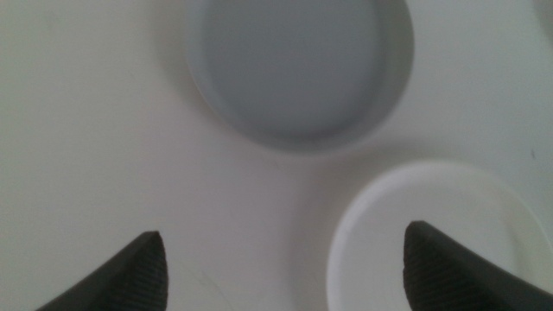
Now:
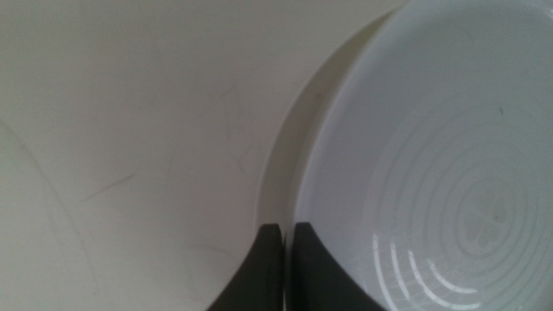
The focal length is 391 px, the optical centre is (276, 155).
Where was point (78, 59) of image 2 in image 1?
[227, 235]
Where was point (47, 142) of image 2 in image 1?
[220, 275]
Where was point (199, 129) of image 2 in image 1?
[284, 255]
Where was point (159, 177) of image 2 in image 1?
[270, 283]
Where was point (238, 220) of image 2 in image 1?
[313, 299]
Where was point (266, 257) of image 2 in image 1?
on the gripper
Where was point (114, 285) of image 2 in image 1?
out of view
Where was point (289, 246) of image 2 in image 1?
on the gripper
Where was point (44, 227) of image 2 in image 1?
out of view
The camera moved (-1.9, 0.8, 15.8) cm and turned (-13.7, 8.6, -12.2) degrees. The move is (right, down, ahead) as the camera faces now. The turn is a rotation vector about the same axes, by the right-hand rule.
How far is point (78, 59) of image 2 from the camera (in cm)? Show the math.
Same point in image 1: (227, 235)
Lens distortion: small
Corrected for the turn = (227, 235) rotated by (13.7, -8.6, 12.2) degrees = (161, 123)
Disparity in x = 161 − 78 = 83 px
Pixels from centre = 161 − 276 = -115 px
Depth = (focal length × move right − pixels from centre × move ahead) / disparity = (391 × (-1.9) − (-115) × 15.8) / 83 = (-742.9 − (-1817)) / 83 = 1074.1 / 83 = 12.9 cm
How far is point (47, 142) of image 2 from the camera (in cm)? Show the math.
Same point in image 1: (220, 275)
Lens distortion: small
Corrected for the turn = (220, 275) rotated by (13.7, -8.6, 12.2) degrees = (147, 160)
Disparity in x = 147 − 47 = 100 px
Pixels from centre = 147 − 276 = -129 px
Depth = (focal length × move right − pixels from centre × move ahead) / disparity = (391 × (-1.9) − (-129) × 15.8) / 100 = (-742.9 − (-2038.2)) / 100 = 1295.3 / 100 = 13.0 cm
